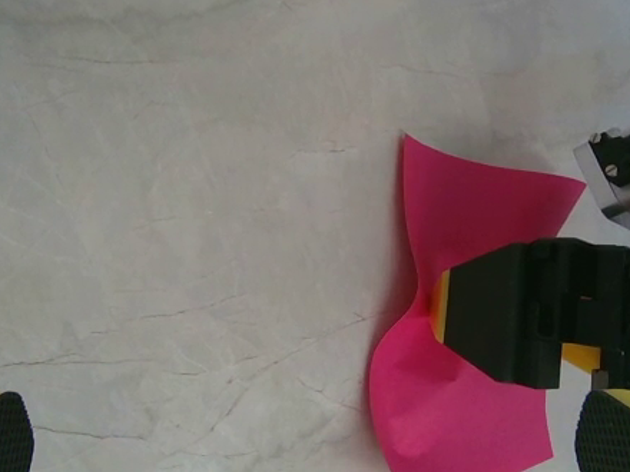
fingers-to-pink paper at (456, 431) vertical offset, tool frame = Down: 6.8 in
approach-axis distance from the gripper tips to the pink paper = 6.0 in
L/R offset from the fingertips to the pink paper = Right: 3.4 in
